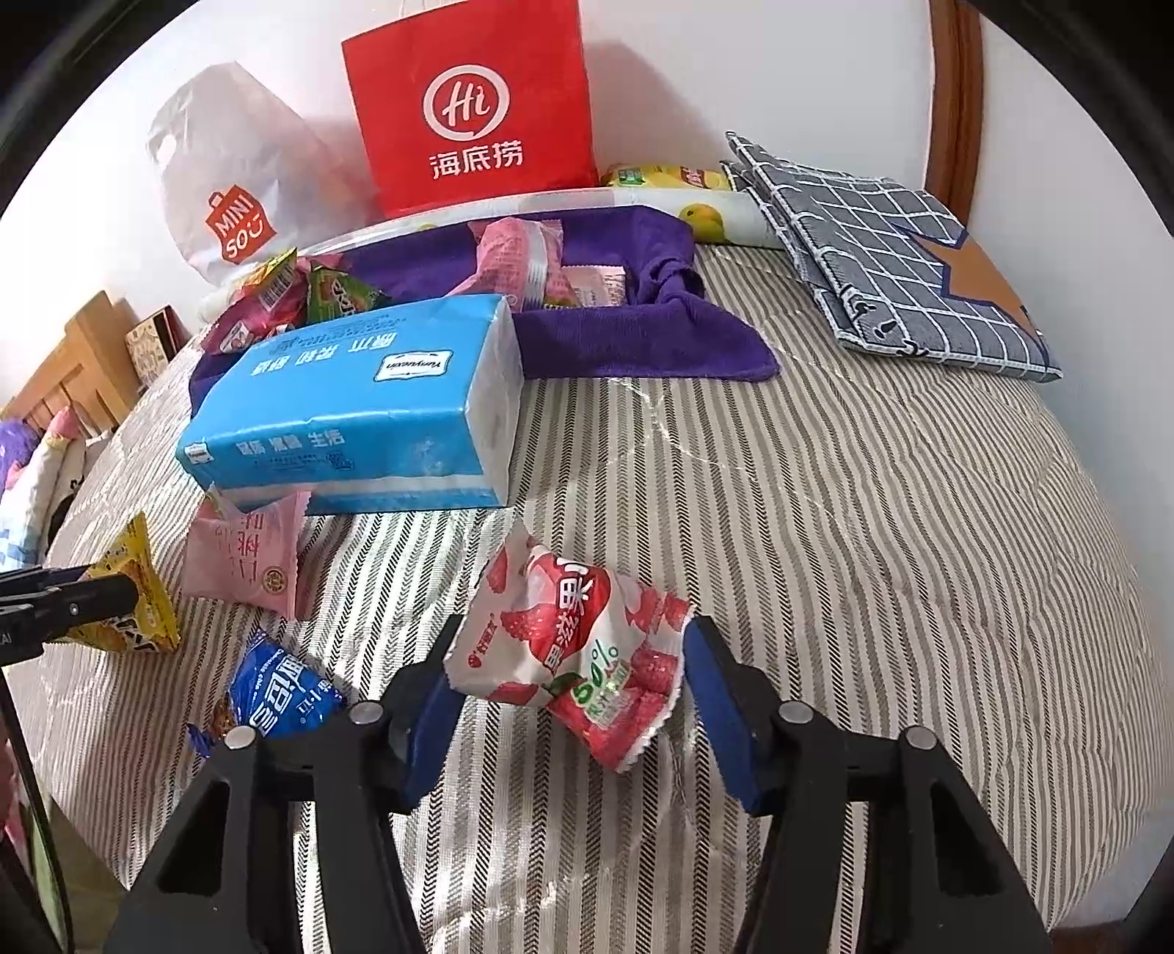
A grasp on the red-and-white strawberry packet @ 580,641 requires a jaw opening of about 39 mm.
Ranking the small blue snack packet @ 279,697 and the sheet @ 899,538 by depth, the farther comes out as the sheet.
